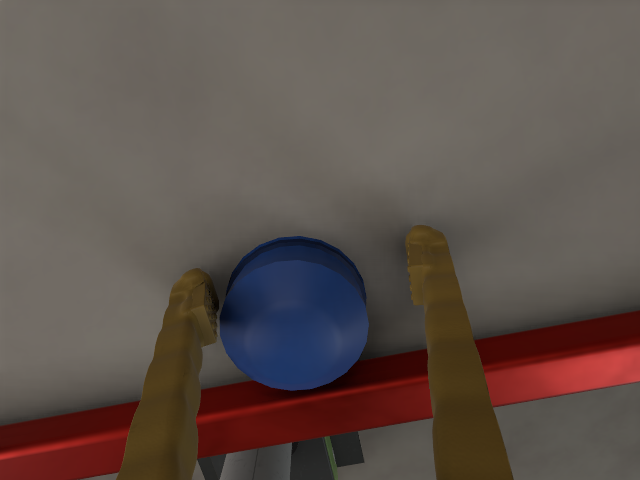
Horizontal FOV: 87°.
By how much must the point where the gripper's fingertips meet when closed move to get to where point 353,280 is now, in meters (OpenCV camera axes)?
(0.021, 0.005, -0.011)

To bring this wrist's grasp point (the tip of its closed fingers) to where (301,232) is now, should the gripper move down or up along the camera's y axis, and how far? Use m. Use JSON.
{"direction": "up", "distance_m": 0.018}

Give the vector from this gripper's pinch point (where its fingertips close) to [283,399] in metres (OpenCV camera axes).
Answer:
(-0.014, 0.068, 0.003)

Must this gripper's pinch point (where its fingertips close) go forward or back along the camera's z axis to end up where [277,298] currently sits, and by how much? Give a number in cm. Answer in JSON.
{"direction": "back", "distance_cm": 3.1}

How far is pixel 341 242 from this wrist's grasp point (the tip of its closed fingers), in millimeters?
21

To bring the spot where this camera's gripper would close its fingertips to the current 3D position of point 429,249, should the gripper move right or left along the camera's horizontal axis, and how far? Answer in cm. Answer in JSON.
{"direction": "right", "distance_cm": 5.2}

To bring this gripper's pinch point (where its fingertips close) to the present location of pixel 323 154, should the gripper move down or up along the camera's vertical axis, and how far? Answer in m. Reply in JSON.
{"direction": "up", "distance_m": 0.055}

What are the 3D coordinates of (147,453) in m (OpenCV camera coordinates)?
(-0.038, 0.046, 0.074)

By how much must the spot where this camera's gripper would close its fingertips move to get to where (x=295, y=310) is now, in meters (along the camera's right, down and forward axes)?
(-0.005, 0.014, -0.033)

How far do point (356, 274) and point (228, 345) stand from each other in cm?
7.0

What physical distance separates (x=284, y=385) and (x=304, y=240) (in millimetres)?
69

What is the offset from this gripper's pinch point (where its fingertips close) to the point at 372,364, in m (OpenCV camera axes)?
(0.034, 0.054, 0.014)

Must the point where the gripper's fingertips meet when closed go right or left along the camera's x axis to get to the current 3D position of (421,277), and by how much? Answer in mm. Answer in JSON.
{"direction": "right", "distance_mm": 45}

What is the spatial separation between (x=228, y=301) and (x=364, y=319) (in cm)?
6.2

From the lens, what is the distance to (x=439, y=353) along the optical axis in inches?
3.31

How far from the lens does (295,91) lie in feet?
0.495

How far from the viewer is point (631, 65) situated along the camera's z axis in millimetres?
151

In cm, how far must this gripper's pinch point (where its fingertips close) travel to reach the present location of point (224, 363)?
7.8

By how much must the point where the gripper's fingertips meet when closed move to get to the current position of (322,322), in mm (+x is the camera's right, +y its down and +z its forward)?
(6, 20, -31)

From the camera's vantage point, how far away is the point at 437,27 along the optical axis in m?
0.145
